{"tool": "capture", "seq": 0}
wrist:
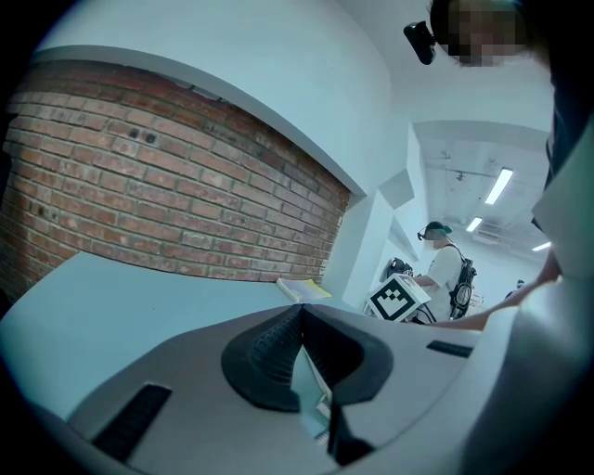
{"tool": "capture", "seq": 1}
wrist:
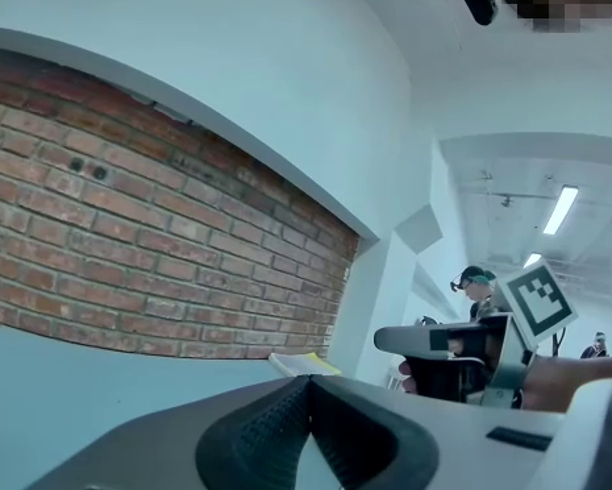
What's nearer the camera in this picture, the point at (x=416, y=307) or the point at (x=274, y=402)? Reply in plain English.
the point at (x=274, y=402)
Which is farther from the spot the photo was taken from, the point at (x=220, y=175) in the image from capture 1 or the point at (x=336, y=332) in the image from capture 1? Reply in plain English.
The point at (x=336, y=332) in the image from capture 1, it's more distant.
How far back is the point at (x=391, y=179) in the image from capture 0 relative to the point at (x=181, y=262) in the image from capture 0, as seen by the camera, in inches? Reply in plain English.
The gap is 12.3 inches.
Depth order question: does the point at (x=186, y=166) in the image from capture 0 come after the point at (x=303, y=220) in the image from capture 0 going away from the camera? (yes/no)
no
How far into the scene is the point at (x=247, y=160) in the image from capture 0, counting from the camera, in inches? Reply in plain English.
Estimated at 19.7 inches.
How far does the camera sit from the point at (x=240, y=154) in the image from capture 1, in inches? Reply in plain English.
About 24.8 inches from the camera.
